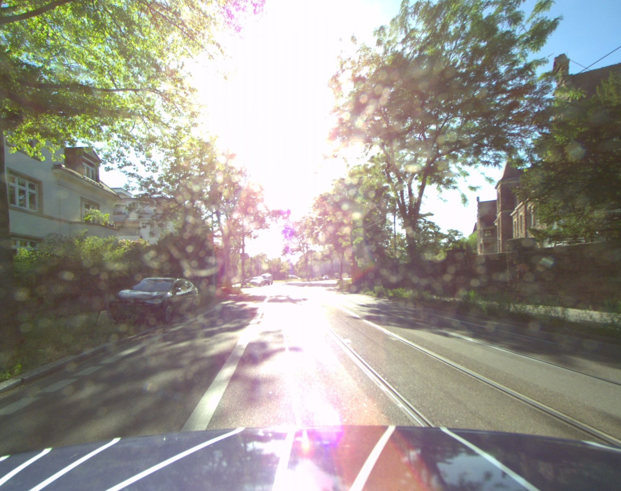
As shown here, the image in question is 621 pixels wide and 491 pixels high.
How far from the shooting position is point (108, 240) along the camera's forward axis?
59.1 feet

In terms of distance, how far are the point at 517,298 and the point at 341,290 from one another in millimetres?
19368

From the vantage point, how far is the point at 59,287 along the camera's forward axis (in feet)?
36.0

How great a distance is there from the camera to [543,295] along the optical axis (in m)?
12.0

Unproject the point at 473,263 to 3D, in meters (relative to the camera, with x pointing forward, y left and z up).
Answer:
(16.26, -8.61, -1.07)

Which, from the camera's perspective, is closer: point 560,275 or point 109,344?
point 109,344

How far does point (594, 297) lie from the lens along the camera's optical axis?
1013cm

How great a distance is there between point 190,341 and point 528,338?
8807 mm

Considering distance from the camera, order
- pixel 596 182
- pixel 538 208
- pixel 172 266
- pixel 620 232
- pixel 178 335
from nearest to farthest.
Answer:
1. pixel 178 335
2. pixel 596 182
3. pixel 620 232
4. pixel 538 208
5. pixel 172 266

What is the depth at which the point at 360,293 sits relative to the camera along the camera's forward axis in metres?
25.0

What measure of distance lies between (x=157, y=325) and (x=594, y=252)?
15.1m

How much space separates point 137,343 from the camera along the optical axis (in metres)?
7.48

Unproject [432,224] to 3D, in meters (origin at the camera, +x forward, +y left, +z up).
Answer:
(45.78, -18.04, 2.92)

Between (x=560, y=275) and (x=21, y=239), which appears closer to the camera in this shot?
(x=560, y=275)

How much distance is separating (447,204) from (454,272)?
178 inches

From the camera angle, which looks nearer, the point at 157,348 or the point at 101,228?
the point at 157,348

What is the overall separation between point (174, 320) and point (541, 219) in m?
21.2

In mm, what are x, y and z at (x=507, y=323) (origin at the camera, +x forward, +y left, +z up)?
(9139, -5955, -2425)

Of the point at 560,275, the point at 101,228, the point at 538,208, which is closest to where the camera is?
the point at 560,275

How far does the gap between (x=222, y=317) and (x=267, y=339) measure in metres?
5.20

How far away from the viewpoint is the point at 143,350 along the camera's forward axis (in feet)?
22.1

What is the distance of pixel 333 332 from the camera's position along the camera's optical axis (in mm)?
8454

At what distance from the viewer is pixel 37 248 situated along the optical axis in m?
10.1
